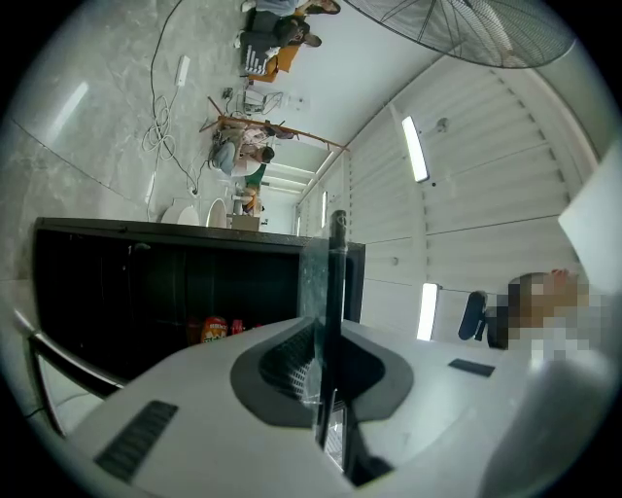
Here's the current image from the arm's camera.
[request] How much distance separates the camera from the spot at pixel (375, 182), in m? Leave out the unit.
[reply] 2.88
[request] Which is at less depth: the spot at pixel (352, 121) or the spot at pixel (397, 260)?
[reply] spot at pixel (397, 260)
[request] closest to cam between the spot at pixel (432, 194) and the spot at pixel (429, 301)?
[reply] spot at pixel (429, 301)
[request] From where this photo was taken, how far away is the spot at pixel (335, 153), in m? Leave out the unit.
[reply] 4.13
